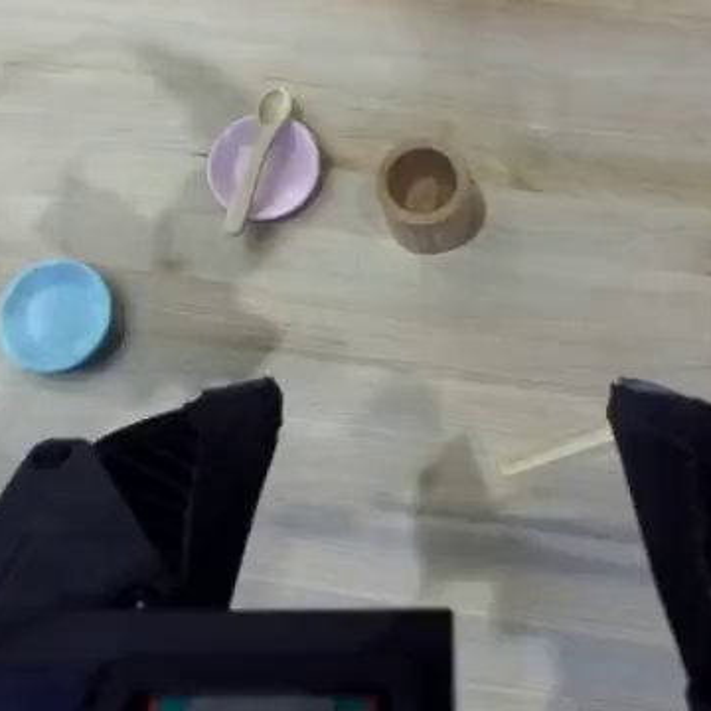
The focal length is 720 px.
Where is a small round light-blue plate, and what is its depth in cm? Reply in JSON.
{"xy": [54, 313], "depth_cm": 49.8}
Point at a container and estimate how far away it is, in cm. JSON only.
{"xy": [427, 196], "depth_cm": 47.8}
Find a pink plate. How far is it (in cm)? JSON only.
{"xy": [289, 180], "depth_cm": 50.3}
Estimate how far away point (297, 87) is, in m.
0.522
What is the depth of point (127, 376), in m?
0.491
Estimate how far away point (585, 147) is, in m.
0.501
